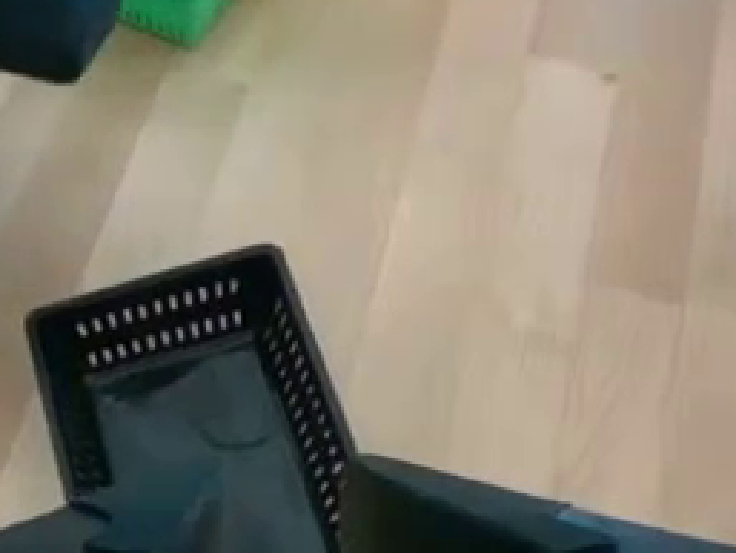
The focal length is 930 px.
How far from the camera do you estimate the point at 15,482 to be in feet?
1.29

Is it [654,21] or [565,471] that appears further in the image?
[654,21]

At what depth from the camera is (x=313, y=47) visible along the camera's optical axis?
21.16 inches

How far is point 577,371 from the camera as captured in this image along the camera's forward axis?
18.00 inches

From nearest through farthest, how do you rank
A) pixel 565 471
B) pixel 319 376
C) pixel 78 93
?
pixel 319 376 → pixel 565 471 → pixel 78 93

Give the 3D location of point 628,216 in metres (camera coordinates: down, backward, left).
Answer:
(-0.029, -0.499, -0.126)

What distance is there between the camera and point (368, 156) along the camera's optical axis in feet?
1.66

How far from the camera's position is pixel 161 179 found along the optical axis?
484mm

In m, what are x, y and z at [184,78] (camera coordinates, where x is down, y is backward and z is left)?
(-0.110, -0.518, 0.103)

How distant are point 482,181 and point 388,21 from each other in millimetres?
118

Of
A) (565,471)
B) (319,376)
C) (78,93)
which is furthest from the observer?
(78,93)

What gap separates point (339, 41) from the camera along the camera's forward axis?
542mm

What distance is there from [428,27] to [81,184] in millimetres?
216

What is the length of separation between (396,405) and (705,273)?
0.17 meters

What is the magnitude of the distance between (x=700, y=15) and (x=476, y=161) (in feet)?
0.53

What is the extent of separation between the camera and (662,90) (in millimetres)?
540

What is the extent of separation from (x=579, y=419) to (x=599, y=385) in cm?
2.0

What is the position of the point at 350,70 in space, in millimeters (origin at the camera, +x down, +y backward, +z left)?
(-113, -532, 12)

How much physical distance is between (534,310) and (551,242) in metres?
0.04

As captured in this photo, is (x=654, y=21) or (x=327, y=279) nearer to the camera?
(x=327, y=279)

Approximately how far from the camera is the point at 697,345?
0.47 m

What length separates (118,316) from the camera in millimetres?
387

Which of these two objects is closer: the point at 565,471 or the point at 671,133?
the point at 565,471
